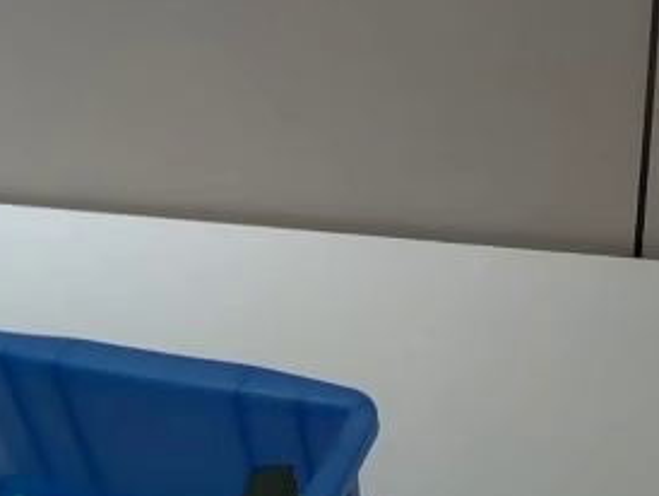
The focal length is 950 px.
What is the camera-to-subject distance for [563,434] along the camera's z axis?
396 mm

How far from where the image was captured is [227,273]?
0.53 m

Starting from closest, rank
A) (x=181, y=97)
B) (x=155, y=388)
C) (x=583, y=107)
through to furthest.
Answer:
(x=155, y=388)
(x=583, y=107)
(x=181, y=97)

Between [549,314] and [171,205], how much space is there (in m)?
0.24

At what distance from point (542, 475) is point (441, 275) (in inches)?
5.86

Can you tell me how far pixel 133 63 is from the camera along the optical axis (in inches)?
21.49

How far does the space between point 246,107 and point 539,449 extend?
25.6 cm

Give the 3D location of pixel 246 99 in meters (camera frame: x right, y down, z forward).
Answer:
(-0.044, -0.082, 0.535)

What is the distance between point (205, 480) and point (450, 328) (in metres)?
0.15

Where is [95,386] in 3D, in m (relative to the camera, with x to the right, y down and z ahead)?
(-0.085, 0.051, 0.364)

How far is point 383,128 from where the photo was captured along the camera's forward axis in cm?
51.5

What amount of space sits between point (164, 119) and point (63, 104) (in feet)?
0.21

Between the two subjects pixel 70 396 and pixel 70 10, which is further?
pixel 70 10

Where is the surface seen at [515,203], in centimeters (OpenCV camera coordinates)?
(10.3, -2.4, 51.3)

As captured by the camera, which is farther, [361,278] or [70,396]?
[361,278]

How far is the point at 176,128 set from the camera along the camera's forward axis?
0.56 metres

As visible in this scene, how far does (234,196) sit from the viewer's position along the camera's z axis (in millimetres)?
573

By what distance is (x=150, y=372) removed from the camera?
0.35 metres

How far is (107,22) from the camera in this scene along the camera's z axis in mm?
537

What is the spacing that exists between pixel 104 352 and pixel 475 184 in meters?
0.23

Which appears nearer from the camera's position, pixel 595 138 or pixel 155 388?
pixel 155 388

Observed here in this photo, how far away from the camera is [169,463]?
0.37 meters

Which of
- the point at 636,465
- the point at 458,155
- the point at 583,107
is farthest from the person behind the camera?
the point at 458,155
